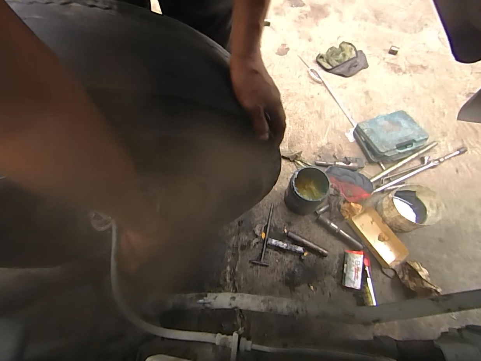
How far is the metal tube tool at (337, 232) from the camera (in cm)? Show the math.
Edges: (317, 216), (361, 250)
True size across the view ≈ 21.2 cm
Apparent size = √((361 - 317)² + (250 - 216)²) = 56 px
Focal length ≈ 250 px
Depth = focal length × true size / apparent size = 250 × 21.2 / 56 = 94.6 cm
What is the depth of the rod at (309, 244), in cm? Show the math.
Edges: (285, 233), (327, 255)
True size across the view ≈ 17.9 cm
Apparent size = √((327 - 285)² + (255 - 233)²) = 47 px
Depth = focal length × true size / apparent size = 250 × 17.9 / 47 = 95.2 cm
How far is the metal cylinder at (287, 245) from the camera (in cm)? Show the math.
Edges: (267, 241), (304, 251)
True size across the view ≈ 14.5 cm
Apparent size = √((304 - 267)² + (251 - 241)²) = 38 px
Depth = focal length × true size / apparent size = 250 × 14.5 / 38 = 95.4 cm
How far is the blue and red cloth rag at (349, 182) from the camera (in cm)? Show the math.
Edges: (330, 166), (365, 198)
True size across the view ≈ 19.2 cm
Apparent size = √((365 - 330)² + (198 - 166)²) = 47 px
Depth = focal length × true size / apparent size = 250 × 19.2 / 47 = 102.1 cm
